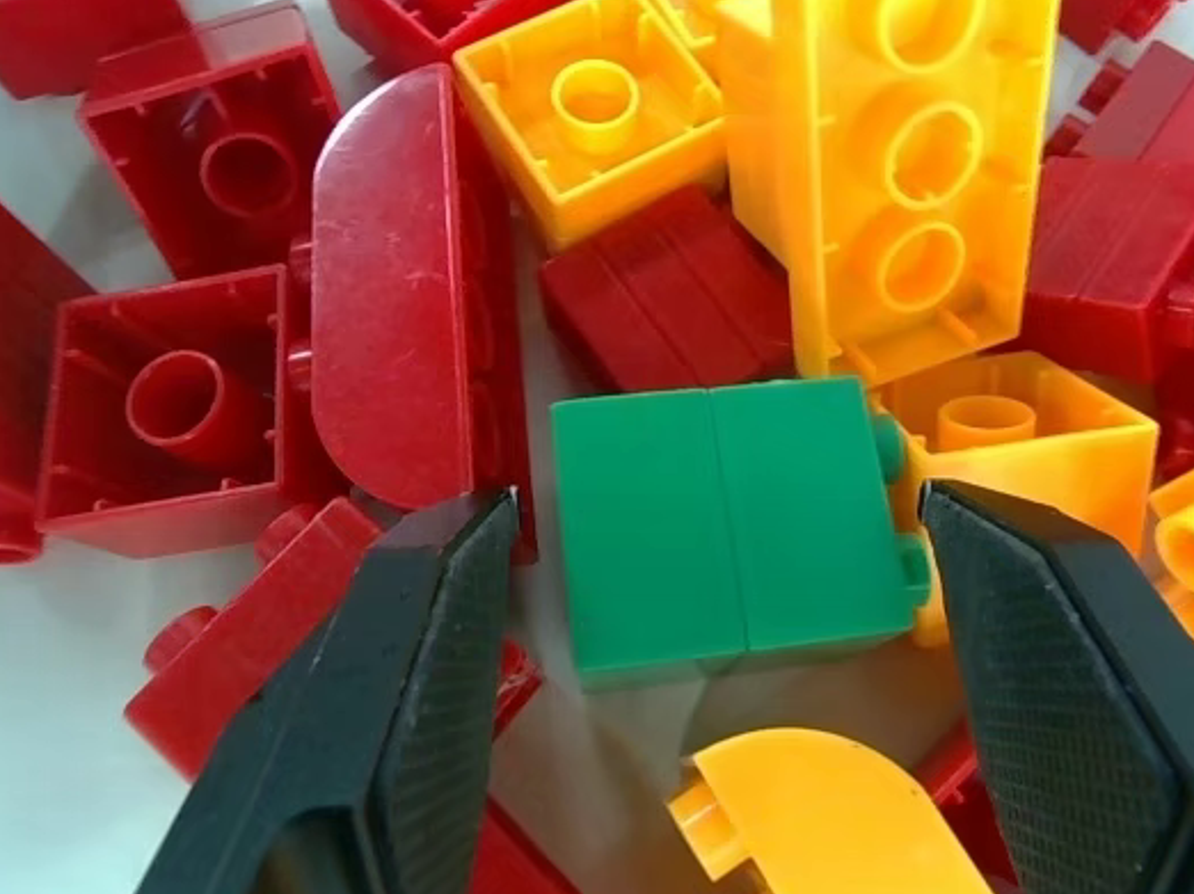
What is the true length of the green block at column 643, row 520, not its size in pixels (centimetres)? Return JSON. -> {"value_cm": 3.2}
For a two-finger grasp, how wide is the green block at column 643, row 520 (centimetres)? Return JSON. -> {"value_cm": 1.9}
